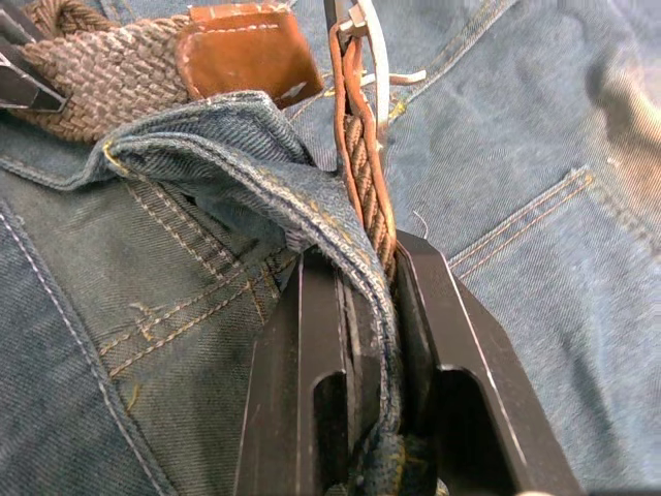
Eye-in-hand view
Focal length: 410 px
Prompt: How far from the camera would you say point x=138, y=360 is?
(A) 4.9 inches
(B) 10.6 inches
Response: A

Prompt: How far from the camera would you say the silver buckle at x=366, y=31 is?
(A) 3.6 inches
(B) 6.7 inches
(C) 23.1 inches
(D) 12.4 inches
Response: A

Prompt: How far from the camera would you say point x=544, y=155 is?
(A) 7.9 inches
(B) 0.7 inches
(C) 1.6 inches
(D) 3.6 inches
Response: A

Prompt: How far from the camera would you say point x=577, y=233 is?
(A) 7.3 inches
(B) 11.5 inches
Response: A

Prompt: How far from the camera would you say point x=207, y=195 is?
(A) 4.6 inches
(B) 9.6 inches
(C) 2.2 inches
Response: A

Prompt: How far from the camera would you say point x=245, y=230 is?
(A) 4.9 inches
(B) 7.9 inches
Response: A

